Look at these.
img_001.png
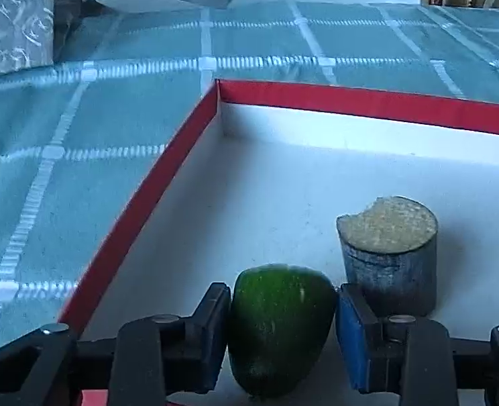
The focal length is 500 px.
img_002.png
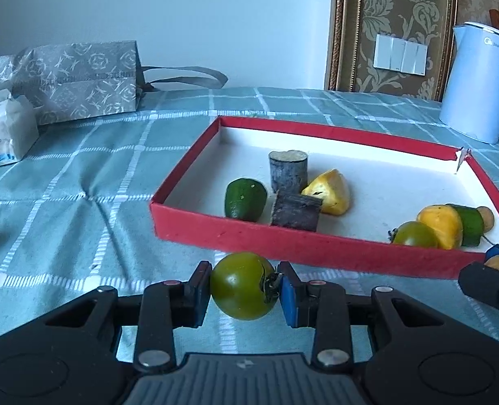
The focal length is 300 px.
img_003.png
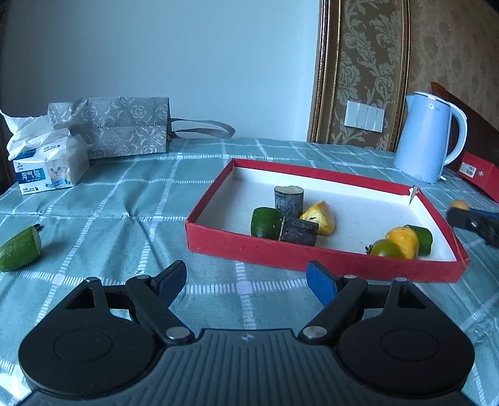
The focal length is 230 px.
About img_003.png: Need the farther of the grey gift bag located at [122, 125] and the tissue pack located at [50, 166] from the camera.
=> the grey gift bag
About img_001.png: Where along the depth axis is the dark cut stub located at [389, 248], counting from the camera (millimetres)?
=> 160 mm
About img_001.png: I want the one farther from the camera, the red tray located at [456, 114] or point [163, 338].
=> the red tray located at [456, 114]
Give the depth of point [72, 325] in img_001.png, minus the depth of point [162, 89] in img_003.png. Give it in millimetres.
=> -479 mm
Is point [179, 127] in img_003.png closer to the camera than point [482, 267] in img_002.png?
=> nope
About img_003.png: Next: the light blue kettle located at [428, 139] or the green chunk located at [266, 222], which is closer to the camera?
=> the green chunk
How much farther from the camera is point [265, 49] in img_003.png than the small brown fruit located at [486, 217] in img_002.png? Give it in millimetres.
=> 378 mm
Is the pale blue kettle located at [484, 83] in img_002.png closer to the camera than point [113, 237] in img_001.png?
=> nope
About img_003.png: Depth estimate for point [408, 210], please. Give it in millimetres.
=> 319 mm
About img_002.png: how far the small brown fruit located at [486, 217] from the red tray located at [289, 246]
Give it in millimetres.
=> 202 mm
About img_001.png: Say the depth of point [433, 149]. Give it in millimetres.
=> 259 mm
